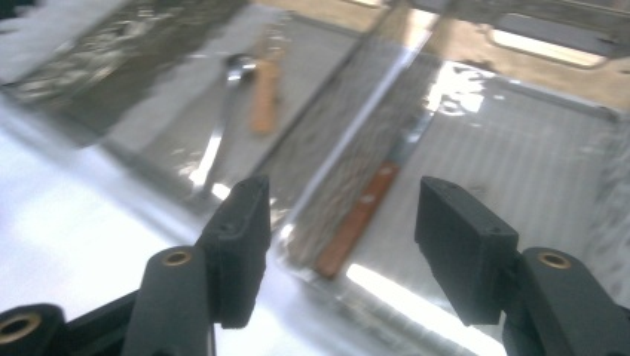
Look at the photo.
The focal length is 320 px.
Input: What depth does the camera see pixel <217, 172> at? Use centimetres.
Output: Pixel <217, 172> sits about 26.5 cm away.
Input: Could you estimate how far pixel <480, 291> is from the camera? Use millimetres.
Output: 71 mm, roughly.
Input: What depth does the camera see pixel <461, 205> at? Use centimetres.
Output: 8.1 cm.
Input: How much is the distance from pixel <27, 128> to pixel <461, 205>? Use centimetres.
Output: They're about 39.6 cm apart.
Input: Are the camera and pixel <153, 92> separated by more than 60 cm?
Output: No
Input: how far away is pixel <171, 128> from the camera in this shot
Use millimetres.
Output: It's roughly 295 mm from the lens.
